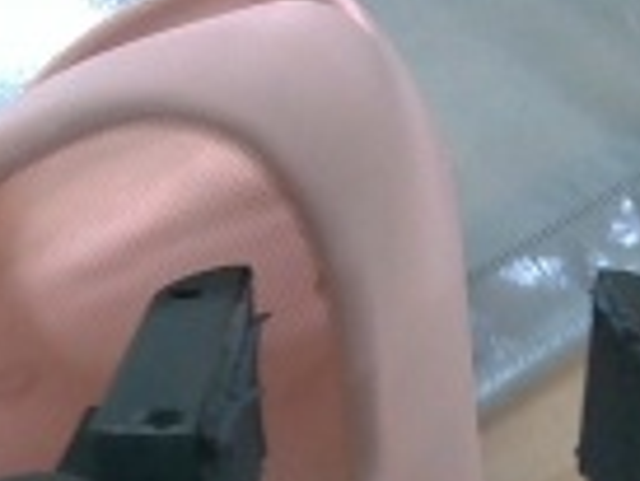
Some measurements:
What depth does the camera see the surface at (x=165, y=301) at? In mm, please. Around 105 mm.
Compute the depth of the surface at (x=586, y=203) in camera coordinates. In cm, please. Around 25 cm.
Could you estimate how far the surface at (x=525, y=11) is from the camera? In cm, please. Around 29 cm.
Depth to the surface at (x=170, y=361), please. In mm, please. Around 91 mm.
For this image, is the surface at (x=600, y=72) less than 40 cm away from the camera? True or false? True.
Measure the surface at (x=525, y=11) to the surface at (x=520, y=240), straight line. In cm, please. Around 8 cm.
